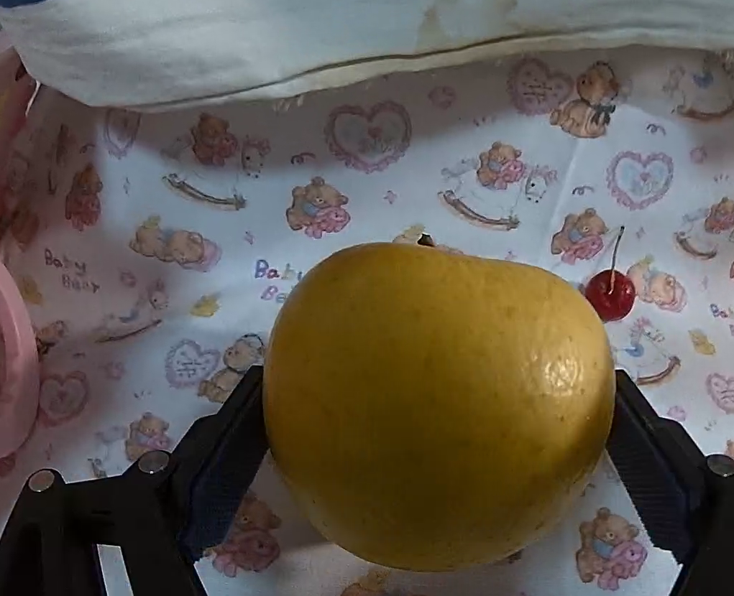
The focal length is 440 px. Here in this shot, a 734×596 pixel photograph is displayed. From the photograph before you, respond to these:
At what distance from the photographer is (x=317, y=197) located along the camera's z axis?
0.197 meters

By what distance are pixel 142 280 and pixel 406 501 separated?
0.201 metres

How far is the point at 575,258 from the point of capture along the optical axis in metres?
0.212

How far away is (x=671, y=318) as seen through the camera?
0.665 ft

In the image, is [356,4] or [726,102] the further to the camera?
[726,102]

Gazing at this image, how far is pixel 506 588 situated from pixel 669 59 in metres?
0.219

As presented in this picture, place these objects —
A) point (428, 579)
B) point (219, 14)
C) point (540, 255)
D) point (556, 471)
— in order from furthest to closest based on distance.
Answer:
point (540, 255)
point (428, 579)
point (219, 14)
point (556, 471)

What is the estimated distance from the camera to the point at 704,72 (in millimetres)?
134

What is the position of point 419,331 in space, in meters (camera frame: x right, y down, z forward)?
(0.009, 0.006, 0.076)

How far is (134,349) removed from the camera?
0.194 metres

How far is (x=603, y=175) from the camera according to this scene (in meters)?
0.179

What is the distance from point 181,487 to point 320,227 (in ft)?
0.506

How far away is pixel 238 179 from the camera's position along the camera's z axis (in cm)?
19.2

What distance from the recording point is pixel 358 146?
7.09 inches

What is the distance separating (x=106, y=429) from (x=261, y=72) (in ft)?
0.514

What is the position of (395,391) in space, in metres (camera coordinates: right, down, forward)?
(0.005, 0.016, 0.073)

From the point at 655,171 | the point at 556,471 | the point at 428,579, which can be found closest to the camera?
the point at 556,471

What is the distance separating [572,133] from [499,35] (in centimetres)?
8.2

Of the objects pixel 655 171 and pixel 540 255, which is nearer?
pixel 655 171

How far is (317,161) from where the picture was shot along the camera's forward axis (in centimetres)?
18.5

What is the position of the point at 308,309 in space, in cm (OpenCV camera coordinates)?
(-1.2, 0.2, 8.8)

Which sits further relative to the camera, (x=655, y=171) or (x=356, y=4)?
(x=655, y=171)

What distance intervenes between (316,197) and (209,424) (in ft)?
0.427
